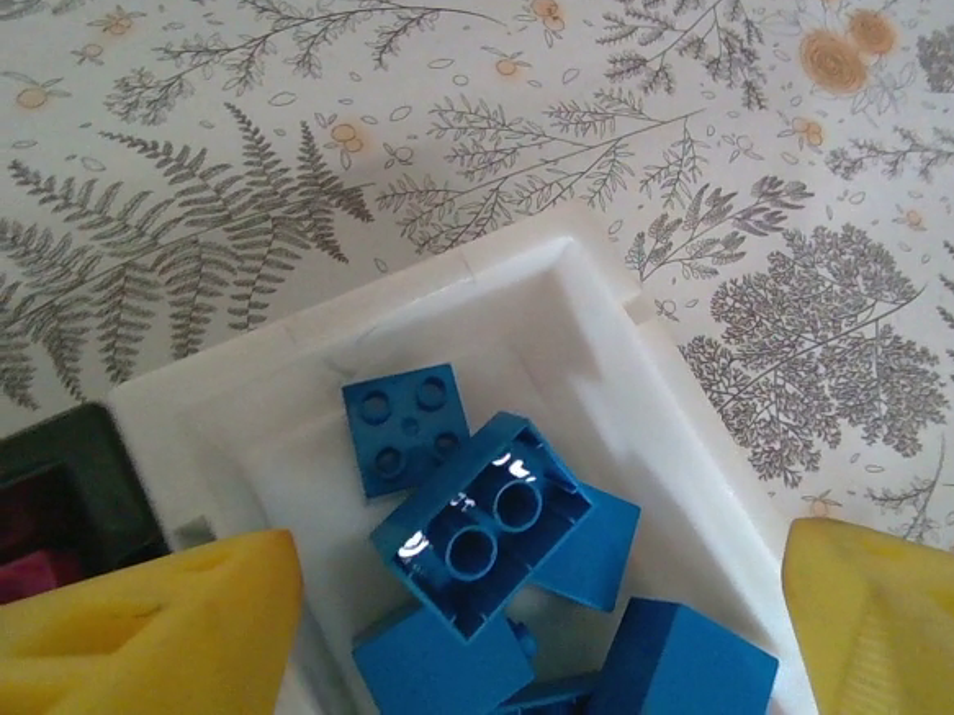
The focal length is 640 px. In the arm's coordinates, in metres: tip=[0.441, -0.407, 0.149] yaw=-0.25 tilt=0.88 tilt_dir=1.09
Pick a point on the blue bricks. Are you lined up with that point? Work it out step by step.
Blue bricks: at (483, 534)
Where the gripper would land if lowered straight down: (467, 570)
Offset right in the picture ≈ 0.004 m
Offset up in the picture ≈ 0.008 m
Picture right, in the arm's axes = (cos(yaw), sin(yaw)) = (cos(-0.25), sin(-0.25)) = (0.969, -0.247)
Picture up, in the arm's axes = (-sin(yaw), cos(yaw)) = (0.247, 0.969)
Move = offset right × picture right + offset up × picture up = 0.004 × (0.969, -0.247) + 0.008 × (0.247, 0.969) = (0.006, 0.007) m
Goal = tip + move = (0.441, -0.407) + (0.006, 0.007) = (0.447, -0.400) m
Distance to move = √(0.006² + 0.007²) = 0.009 m
Lined up (within 0.02 m)? 0.009 < 0.02, so yes
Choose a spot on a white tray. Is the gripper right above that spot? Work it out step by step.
White tray: at (555, 282)
Where the gripper would land if lowered straight down: (467, 570)
Offset right in the picture ≈ 0.021 m
Offset up in the picture ≈ 0.075 m
Picture right, in the arm's axes = (cos(yaw), sin(yaw)) = (cos(-0.25), sin(-0.25)) = (0.969, -0.247)
Picture up, in the arm's axes = (-sin(yaw), cos(yaw)) = (0.247, 0.969)
Move = offset right × picture right + offset up × picture up = 0.021 × (0.969, -0.247) + 0.075 × (0.247, 0.969) = (0.039, 0.067) m
Goal = tip + move = (0.441, -0.407) + (0.039, 0.067) = (0.480, -0.340) m
Distance to move = √(0.039² + 0.067²) = 0.078 m
Lined up (within 0.02 m)? 0.078 ≥ 0.02, so no
